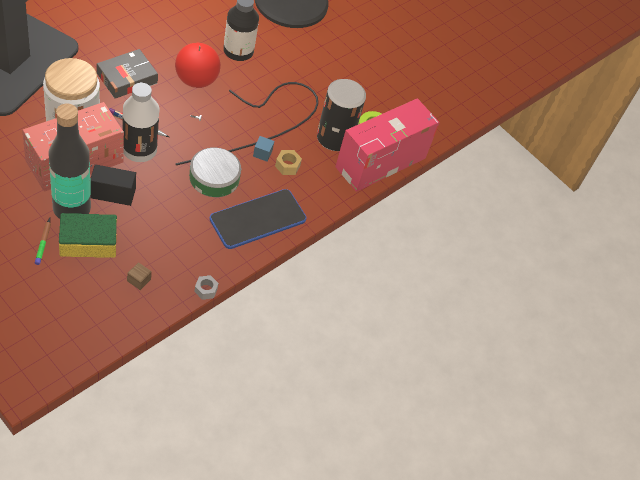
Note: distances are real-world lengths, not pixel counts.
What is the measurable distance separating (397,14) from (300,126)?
375mm

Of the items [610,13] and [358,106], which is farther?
[610,13]

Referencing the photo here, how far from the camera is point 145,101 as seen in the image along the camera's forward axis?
163.5 cm

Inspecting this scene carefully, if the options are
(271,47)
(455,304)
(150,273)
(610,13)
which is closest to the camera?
(150,273)

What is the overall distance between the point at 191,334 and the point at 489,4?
96.7 cm

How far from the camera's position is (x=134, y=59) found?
1829 millimetres

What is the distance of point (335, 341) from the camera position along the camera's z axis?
7.794 ft

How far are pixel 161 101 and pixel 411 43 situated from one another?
515 mm

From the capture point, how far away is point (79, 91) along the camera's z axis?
165.7 cm

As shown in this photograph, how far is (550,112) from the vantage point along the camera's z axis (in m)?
2.69

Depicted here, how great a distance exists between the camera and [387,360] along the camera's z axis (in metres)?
2.37

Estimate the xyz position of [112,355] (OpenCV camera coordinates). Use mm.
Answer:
(-306, 171, 1522)

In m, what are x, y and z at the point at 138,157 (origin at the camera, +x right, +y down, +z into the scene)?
(-0.304, -0.138, 1.724)

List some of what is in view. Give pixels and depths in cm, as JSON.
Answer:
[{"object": "can", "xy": [340, 112], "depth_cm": 173.4}, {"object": "cube", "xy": [139, 276], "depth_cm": 157.6}]

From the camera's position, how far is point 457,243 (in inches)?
102.24

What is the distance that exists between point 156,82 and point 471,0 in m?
0.69

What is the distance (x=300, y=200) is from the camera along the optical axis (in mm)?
1744

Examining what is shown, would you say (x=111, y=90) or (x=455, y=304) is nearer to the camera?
(x=111, y=90)
